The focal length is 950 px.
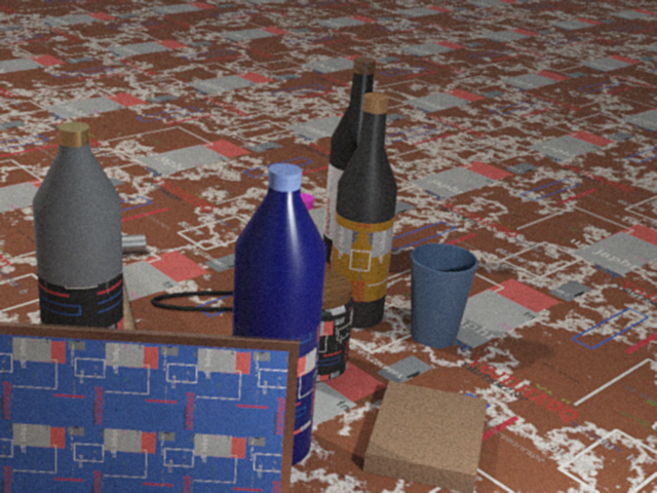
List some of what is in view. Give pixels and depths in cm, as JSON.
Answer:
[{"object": "cup", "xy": [439, 292], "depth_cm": 116.3}, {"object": "box", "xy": [427, 437], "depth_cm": 99.7}, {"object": "bottle", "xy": [78, 237], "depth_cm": 94.3}]

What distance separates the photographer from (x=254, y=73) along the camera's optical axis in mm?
2291

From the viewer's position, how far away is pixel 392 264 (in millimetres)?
1414

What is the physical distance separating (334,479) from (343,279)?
0.247 m

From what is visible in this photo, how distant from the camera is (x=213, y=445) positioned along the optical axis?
0.833 meters

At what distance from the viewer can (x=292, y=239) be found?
0.872 metres

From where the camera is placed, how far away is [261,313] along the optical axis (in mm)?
893

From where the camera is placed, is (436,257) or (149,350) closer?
(149,350)

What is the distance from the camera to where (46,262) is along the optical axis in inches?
37.87

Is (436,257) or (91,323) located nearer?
(91,323)

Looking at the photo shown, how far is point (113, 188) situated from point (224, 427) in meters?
0.289

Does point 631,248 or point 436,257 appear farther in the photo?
point 631,248

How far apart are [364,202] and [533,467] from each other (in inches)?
14.56

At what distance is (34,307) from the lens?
1.226 m

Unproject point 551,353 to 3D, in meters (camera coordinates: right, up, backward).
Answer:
(0.286, -0.137, -1.216)

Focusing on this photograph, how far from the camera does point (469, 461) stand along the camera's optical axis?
3.165 feet

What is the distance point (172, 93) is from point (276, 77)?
29.0 centimetres

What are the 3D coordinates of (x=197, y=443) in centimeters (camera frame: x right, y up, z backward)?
(-11.5, -17.2, -83.3)
